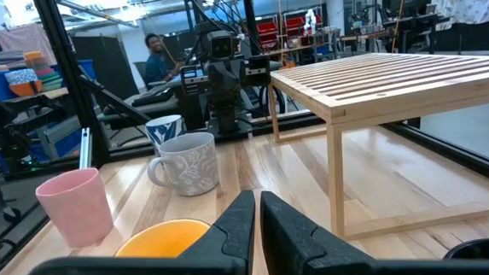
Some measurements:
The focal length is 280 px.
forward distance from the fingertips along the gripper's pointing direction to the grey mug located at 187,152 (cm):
34.2
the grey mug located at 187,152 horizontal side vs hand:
left
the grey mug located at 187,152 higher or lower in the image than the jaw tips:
higher
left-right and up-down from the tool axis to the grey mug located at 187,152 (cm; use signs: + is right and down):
[-8.3, 10.4]
